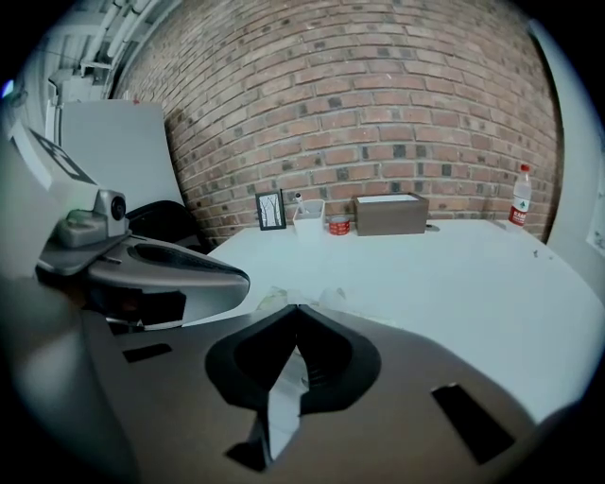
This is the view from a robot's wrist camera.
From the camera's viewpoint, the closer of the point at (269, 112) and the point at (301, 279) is the point at (301, 279).
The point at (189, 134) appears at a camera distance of 48.7 cm.
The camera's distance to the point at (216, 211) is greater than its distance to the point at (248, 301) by 40.3 cm.
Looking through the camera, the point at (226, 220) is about 66.1 cm away.
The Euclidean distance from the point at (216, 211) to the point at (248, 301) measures 57.8 cm.
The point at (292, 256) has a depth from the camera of 36.2 cm.
